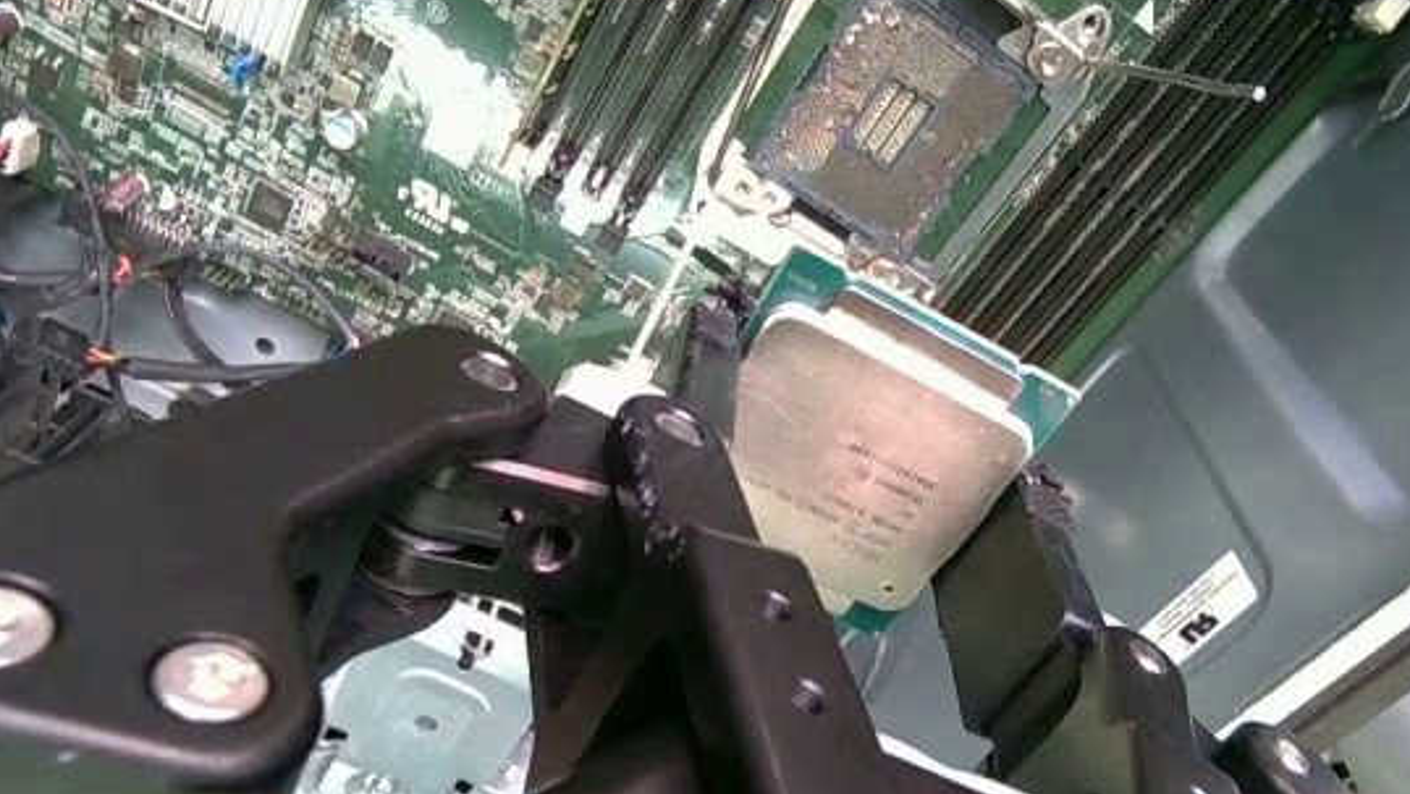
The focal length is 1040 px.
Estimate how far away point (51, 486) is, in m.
0.068
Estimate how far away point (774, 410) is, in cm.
14.8
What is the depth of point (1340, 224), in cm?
24.8
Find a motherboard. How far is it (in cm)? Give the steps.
Location: (525, 111)
Edge pixels: (66, 128), (1295, 128)
Size in pixels = 1295 − 66 = 1229 px
Actual size ≈ 32.7 cm
Depth = focal length × actual size / size in pixels = 1040 × 32.7 / 1229 = 27.7 cm
